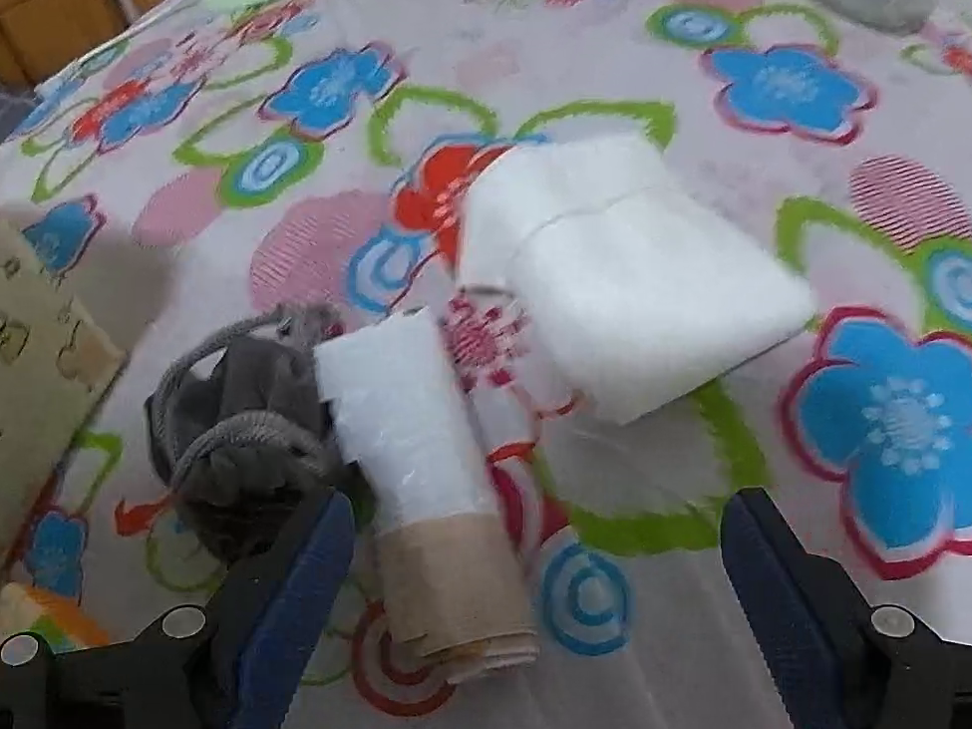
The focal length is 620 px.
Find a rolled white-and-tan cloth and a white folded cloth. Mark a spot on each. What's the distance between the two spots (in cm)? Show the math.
Rolled white-and-tan cloth: at (432, 484), depth ≈ 13.4 cm
White folded cloth: at (641, 294), depth ≈ 15.3 cm
Offset in the image plane ≈ 6.6 cm
Depth offset = 15.3 - 13.4 = 1.9 cm
Total distance = √(offset in the image plane² + depth offset²) = √(6.6² + 1.9²) = 6.9 cm
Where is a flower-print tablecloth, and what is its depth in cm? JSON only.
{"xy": [890, 214], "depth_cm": 20.0}
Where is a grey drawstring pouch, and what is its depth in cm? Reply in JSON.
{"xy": [242, 444], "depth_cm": 12.6}
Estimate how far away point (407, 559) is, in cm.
12.4
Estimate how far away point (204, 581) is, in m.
0.143
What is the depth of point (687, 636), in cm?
12.8
